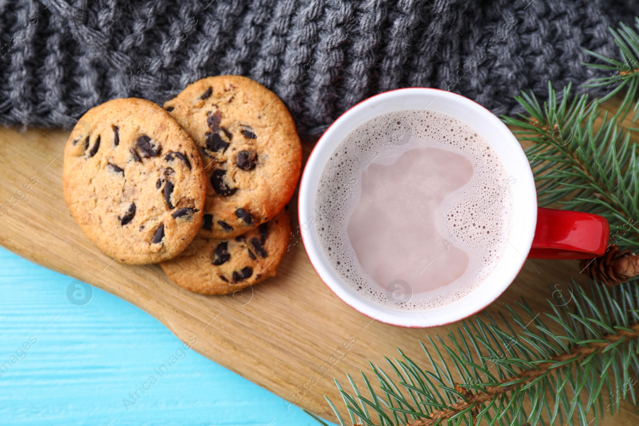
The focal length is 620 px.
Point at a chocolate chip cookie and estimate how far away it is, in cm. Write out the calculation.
Location: (134, 181)
Edge pixels: (106, 103), (162, 260)
Size in the image = √((162 − 106)² + (260 − 103)²) = 167 px
Real size ≈ 7.3 cm
Distance from the camera = focal length × real size / size in the image = 620 × 7.3 / 167 = 27.1 cm
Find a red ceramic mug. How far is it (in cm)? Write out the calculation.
Location: (521, 236)
Edge pixels: (304, 174), (606, 246)
Size in the image = √((606 − 304)² + (246 − 174)²) = 310 px
Real size ≈ 11.9 cm
Distance from the camera = focal length × real size / size in the image = 620 × 11.9 / 310 = 23.8 cm
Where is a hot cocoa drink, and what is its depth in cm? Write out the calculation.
Location: (415, 209)
Edge pixels: (395, 307), (432, 111)
Size in the image = √((432 − 395)² + (307 − 111)²) = 199 px
Real size ≈ 8.1 cm
Distance from the camera = focal length × real size / size in the image = 620 × 8.1 / 199 = 25.2 cm
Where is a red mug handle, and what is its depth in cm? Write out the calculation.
Location: (568, 235)
Edge pixels: (535, 235), (610, 234)
Size in the image = √((610 − 535)² + (235 − 234)²) = 75 px
Real size ≈ 2.8 cm
Distance from the camera = focal length × real size / size in the image = 620 × 2.8 / 75 = 23.1 cm
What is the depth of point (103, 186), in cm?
27.1
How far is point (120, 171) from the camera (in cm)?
26.9
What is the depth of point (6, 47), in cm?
28.0
